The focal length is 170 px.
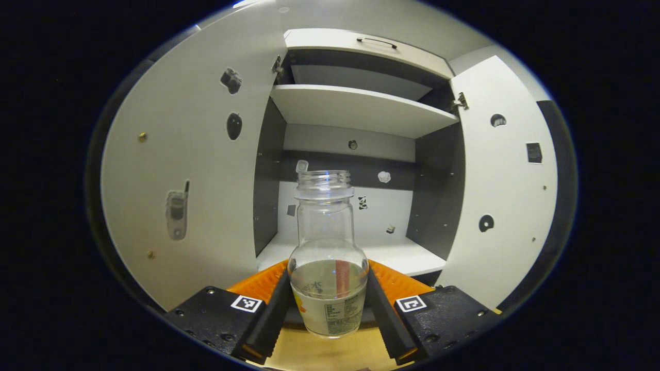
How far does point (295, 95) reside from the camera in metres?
0.315

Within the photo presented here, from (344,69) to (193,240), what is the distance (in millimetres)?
561

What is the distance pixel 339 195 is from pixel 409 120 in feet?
1.432

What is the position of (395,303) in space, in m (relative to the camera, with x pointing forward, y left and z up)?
(0.065, -0.037, -0.074)

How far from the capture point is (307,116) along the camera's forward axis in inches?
17.65

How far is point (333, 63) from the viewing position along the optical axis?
341mm

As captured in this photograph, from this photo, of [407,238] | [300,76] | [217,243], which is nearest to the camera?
[217,243]

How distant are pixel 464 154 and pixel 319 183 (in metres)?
0.399

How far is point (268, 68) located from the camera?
8.71 inches

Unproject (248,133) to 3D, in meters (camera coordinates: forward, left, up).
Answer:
(0.232, 0.131, 0.100)

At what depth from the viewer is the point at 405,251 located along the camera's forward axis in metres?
0.424

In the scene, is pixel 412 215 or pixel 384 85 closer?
pixel 384 85

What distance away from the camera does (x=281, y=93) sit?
300mm

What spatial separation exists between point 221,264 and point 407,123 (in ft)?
1.893

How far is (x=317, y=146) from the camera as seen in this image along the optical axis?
0.531 metres

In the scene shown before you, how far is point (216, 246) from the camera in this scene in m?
0.159

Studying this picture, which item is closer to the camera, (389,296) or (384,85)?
(389,296)

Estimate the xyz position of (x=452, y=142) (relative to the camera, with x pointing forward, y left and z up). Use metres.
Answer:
(0.342, -0.337, 0.141)

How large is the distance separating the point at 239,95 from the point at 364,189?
0.478m

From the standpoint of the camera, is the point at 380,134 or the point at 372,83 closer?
the point at 372,83

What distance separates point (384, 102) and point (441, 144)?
0.235 metres

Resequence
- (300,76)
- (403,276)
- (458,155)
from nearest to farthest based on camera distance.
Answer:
(403,276), (458,155), (300,76)

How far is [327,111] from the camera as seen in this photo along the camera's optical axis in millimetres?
406
